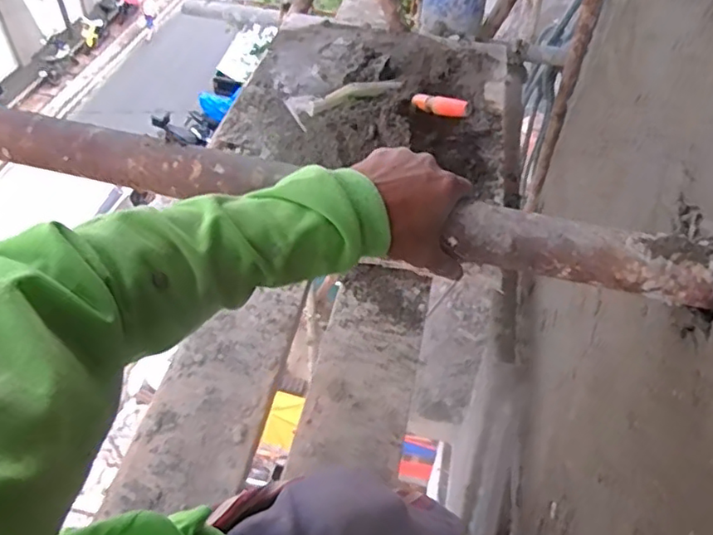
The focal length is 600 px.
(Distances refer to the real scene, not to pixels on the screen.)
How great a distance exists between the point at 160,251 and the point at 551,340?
693 millimetres

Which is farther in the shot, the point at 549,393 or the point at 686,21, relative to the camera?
the point at 549,393

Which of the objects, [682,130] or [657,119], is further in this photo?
[657,119]

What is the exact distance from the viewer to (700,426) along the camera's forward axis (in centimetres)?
41.1

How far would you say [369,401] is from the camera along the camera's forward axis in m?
0.830

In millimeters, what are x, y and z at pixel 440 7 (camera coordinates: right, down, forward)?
(211, -651, 1541)

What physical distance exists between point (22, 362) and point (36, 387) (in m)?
0.016

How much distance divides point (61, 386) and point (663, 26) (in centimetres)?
68.3

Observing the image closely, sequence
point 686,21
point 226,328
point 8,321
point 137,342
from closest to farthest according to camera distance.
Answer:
point 8,321, point 137,342, point 686,21, point 226,328

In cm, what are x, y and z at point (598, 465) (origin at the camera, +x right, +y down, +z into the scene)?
(24.8, 20.3, 59.6)

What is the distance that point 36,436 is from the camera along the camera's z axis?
234 mm

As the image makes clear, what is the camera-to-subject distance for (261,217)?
1.290 feet

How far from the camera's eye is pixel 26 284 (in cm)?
28.0

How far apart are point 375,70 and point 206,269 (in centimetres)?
111.3

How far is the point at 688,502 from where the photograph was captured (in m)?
0.402

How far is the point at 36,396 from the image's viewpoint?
24.3 cm

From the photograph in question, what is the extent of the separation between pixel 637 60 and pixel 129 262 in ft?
2.156

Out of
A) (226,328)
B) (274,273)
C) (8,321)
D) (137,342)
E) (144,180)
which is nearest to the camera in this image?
(8,321)

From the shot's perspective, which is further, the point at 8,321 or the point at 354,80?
the point at 354,80

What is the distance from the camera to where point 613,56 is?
84.9 centimetres

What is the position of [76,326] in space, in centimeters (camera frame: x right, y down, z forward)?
(-13.6, 2.9, 29.1)

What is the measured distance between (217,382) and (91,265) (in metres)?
0.546

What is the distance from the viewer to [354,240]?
1.376 feet
